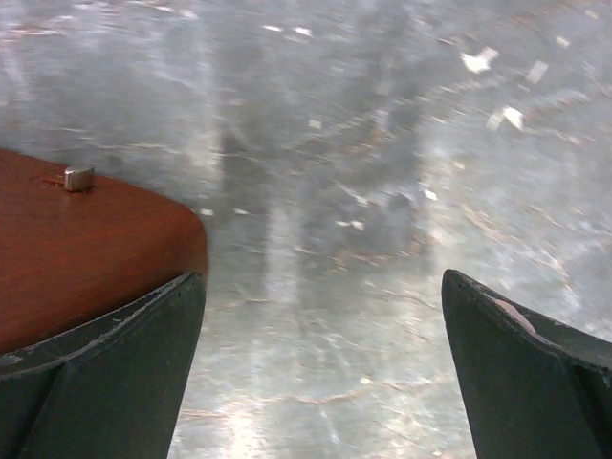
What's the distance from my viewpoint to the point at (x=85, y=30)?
15 centimeters.

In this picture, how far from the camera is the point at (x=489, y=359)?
10 centimeters.

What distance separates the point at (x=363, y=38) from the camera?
15 centimeters.

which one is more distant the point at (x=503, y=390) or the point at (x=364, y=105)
The point at (x=364, y=105).

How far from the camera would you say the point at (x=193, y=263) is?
16 centimeters.

